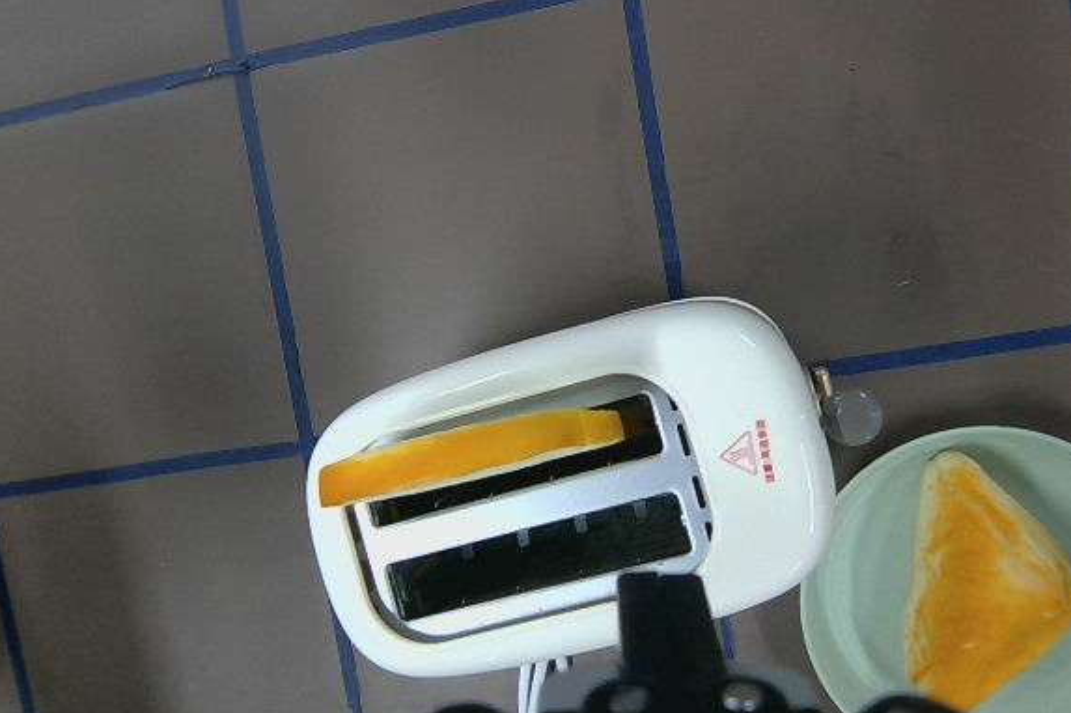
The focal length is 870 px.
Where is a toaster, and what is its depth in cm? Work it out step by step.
Location: (486, 573)
Edge pixels: (318, 556), (820, 425)
Apparent span = sqrt((820 - 318)**2 + (556 - 425)**2) = 519 px
Physical span ~ 22.0 cm
Depth = focal length * physical span / apparent span = 870 * 22.0 / 519 = 36.9 cm
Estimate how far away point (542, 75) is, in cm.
50.8
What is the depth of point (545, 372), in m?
0.36
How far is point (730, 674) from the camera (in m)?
0.12
